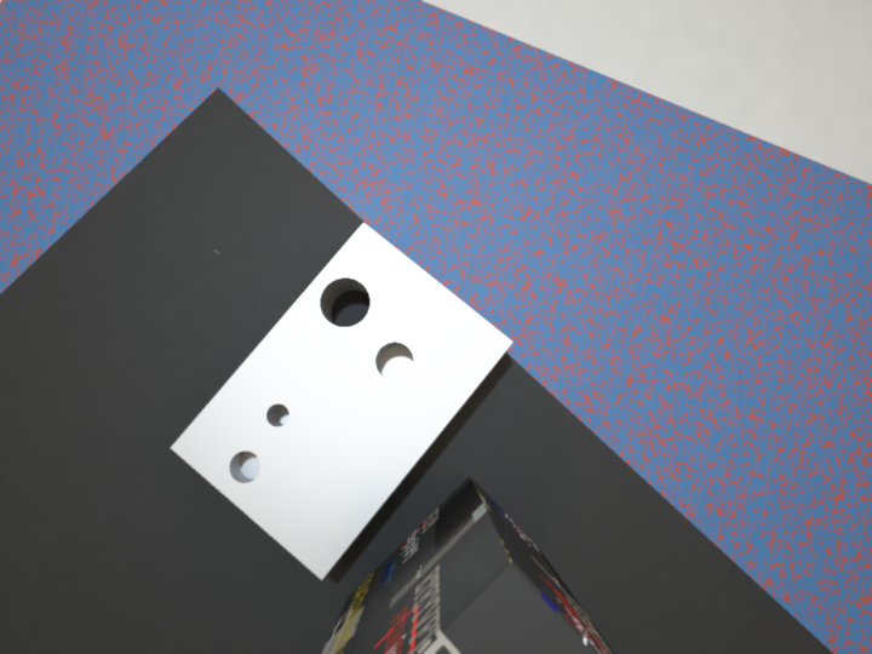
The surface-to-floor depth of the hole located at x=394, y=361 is 0.022 meters.
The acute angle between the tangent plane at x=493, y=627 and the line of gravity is 90°.
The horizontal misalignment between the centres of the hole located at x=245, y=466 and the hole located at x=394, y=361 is 0.084 meters.
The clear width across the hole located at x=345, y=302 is 0.025 meters.
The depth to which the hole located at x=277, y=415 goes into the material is 0.020 meters.
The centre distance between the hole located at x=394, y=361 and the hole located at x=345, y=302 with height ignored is 0.037 meters.
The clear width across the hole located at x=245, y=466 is 0.015 meters.
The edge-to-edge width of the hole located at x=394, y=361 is 0.018 meters.
